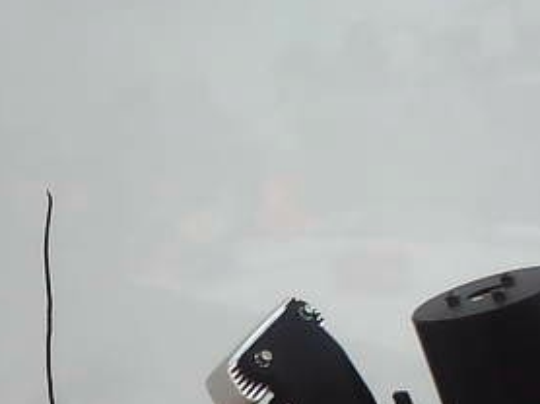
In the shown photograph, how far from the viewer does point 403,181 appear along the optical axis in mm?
641

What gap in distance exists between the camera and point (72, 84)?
489 mm

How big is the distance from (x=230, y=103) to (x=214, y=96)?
1.2 cm

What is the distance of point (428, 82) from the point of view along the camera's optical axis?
2.128 feet

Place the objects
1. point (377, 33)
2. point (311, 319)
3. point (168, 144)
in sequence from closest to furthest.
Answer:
1. point (311, 319)
2. point (168, 144)
3. point (377, 33)

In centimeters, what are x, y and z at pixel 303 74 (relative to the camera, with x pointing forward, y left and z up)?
(58.3, -2.1, 8.1)

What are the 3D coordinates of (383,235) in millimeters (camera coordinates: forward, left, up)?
(634, -80, -25)

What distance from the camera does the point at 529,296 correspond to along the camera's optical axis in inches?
13.29

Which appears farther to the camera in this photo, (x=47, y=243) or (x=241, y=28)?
(x=241, y=28)

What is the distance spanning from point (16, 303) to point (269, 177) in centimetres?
18.4

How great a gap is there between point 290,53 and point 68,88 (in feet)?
0.508

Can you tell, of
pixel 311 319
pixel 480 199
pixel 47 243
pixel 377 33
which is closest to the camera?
pixel 311 319

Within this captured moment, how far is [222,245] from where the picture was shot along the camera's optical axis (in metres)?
0.554

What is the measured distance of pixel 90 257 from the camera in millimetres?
500

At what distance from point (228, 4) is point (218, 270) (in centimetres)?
16.2

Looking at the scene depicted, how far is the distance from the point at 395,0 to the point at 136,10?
0.199 metres

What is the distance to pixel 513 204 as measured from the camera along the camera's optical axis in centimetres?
71.1

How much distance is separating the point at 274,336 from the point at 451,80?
336 millimetres

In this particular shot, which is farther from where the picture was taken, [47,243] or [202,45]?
[202,45]

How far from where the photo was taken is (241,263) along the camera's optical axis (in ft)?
1.846

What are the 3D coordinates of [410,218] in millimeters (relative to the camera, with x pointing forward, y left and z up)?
(648, -101, -13)

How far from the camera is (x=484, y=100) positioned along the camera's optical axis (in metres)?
0.684

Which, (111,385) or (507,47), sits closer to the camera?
(111,385)
